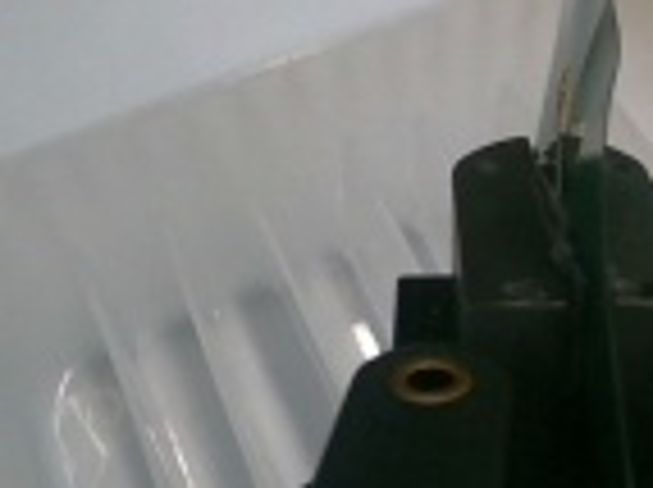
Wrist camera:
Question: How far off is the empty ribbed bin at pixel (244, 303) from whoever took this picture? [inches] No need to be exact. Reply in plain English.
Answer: Seen from the camera, the empty ribbed bin at pixel (244, 303) lies at a depth of 13 in.

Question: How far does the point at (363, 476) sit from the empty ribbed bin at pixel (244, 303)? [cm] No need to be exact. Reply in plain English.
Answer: A string stretched from the empty ribbed bin at pixel (244, 303) to the point at (363, 476) would measure 25 cm.

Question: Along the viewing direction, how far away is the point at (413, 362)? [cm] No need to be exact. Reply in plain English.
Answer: The range from the camera to the point at (413, 362) is 8 cm.

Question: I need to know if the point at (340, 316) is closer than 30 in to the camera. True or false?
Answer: True.

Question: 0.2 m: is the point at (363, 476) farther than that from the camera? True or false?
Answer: False.

